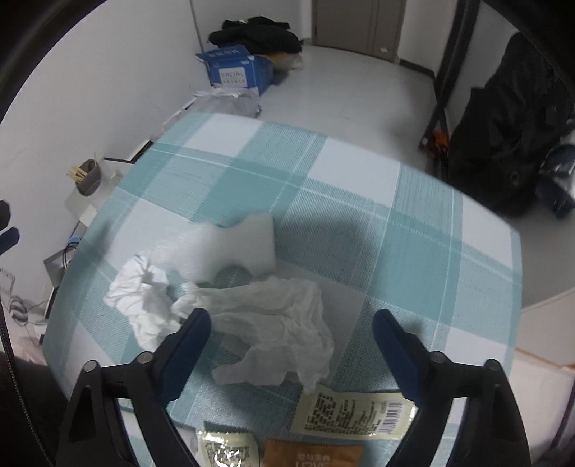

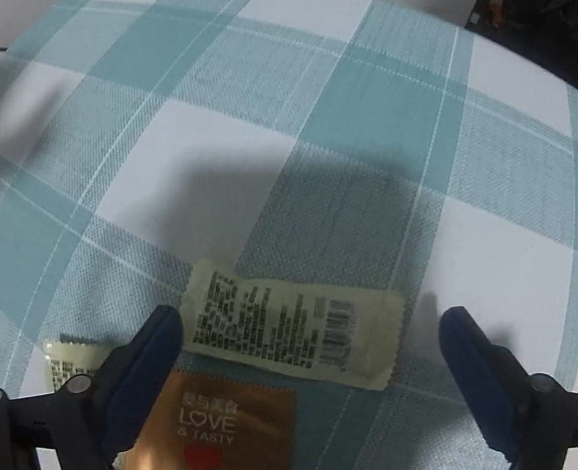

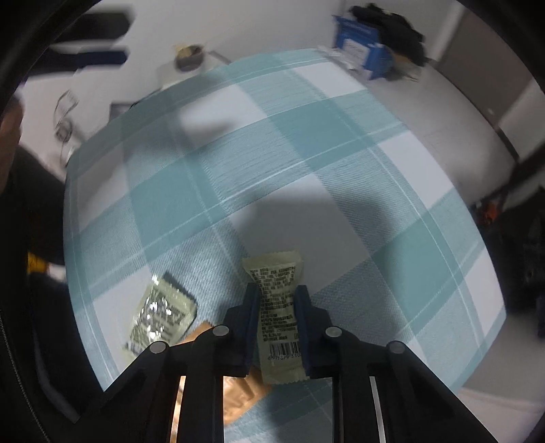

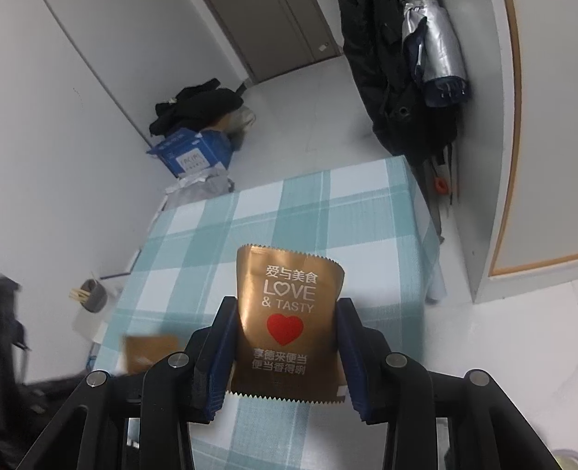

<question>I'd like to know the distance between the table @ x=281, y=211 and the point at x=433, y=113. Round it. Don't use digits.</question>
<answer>Twenty-nine centimetres.</answer>
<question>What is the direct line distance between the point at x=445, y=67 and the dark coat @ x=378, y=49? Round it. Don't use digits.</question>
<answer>Twelve centimetres.</answer>
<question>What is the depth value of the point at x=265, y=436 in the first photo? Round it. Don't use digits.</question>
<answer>Ten centimetres.</answer>
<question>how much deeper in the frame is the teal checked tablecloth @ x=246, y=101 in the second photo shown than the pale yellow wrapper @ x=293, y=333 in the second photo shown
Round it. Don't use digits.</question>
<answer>Four centimetres.</answer>
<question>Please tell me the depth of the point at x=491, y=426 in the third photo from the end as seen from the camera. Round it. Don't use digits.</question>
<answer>Seven centimetres.</answer>
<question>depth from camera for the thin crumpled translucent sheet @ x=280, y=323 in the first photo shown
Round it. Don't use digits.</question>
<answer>Twelve centimetres.</answer>
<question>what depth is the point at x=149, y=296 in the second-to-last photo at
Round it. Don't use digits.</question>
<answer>Twelve centimetres.</answer>
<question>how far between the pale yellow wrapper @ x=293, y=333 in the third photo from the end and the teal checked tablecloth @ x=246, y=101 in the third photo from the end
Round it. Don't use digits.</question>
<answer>Eleven centimetres.</answer>
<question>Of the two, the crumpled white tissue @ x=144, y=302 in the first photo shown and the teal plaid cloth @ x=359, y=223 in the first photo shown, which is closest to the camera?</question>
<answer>The crumpled white tissue.</answer>
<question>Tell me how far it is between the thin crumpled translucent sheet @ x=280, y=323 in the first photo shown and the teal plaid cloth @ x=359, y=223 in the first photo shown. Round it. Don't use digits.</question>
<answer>Nine centimetres.</answer>
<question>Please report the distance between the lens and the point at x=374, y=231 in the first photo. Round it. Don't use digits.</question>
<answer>Fifteen centimetres.</answer>
